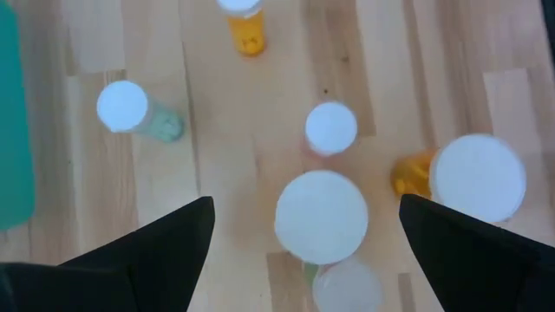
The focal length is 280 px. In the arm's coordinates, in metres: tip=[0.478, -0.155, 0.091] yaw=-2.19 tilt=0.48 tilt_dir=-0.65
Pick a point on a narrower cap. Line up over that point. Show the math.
Narrower cap: pixel (330, 127)
Spot straight below the gripper: (300, 205)
Error right in the picture ~ 0.016 m
Error up in the picture ~ 0.038 m
Picture right, in the arm's axes = (cos(yaw), sin(yaw)) = (cos(-2.19), sin(-2.19)) = (-0.580, -0.814)
Picture up, in the arm's axes = (-sin(yaw), cos(yaw)) = (0.814, -0.580)
Move = error right * picture right + error up * picture up = 0.016 * (-0.580, -0.814) + 0.038 * (0.814, -0.580) = (0.022, -0.035) m
New position = tip + move = (0.478, -0.155) + (0.022, -0.035) = (0.500, -0.190) m
Length of the move = sqrt(0.022**2 + (-0.035)**2) = 0.041 m
Lined up to begin with (within 0.02 m)? 0.041 >= 0.02, so no
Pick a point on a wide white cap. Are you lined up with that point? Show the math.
Wide white cap: pixel (323, 216)
Spot straight below the gripper: (300, 205)
Error right in the picture ~ 0.011 m
Error up in the picture ~ -0.005 m
Picture right, in the arm's axes = (cos(yaw), sin(yaw)) = (cos(-2.19), sin(-2.19)) = (-0.580, -0.814)
Picture up, in the arm's axes = (-sin(yaw), cos(yaw)) = (0.814, -0.580)
Move = error right * picture right + error up * picture up = 0.011 * (-0.580, -0.814) + (-0.005) * (0.814, -0.580) = (-0.010, -0.006) m
New position = tip + move = (0.478, -0.155) + (-0.010, -0.006) = (0.468, -0.161) m
Length of the move = sqrt((-0.010)**2 + (-0.006)**2) = 0.012 m
Lined up (within 0.02 m)? 0.012 < 0.02, so yes
